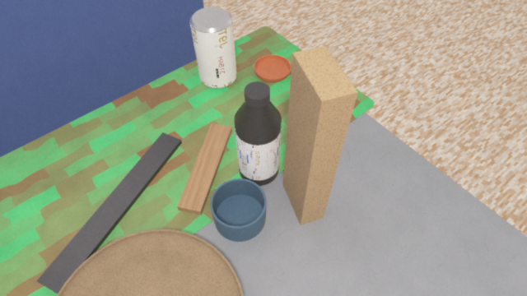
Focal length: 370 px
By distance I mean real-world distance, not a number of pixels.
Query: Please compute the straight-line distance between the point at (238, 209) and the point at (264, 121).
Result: 137 mm
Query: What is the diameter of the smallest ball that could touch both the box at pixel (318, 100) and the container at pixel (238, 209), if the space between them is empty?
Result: 37 mm
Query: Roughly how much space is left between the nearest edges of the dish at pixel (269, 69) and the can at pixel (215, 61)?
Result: 32 mm
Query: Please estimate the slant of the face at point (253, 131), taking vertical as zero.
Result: 28°
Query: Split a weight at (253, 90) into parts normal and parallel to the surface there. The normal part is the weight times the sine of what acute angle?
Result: 90°
